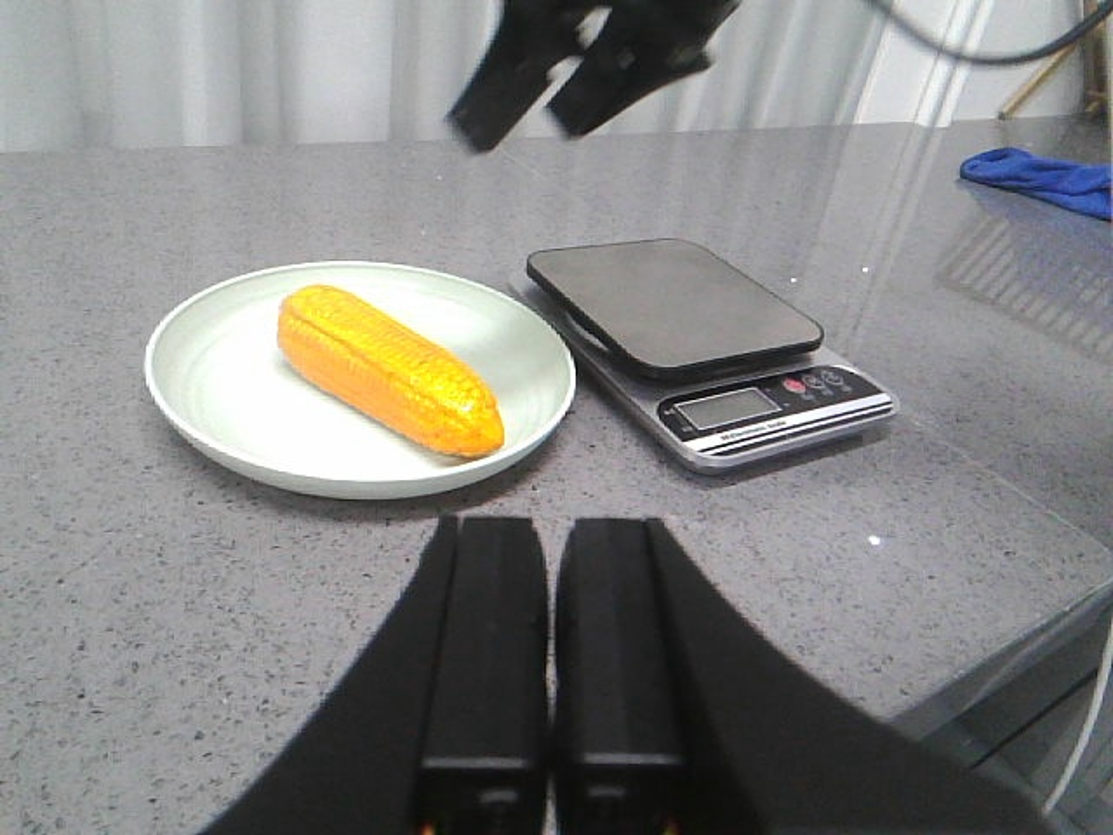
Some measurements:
Input: To slip past the corn without contact, should the gripper travel along the right or left part of the frame?
Output: right
Input: Which half of the frame is the worse place to drop a tool that must not touch the part of the scale at 724,373, left or right?
Output: right
Input: Which direction, left or right, would a camera pan that heads toward the corn?
Output: left
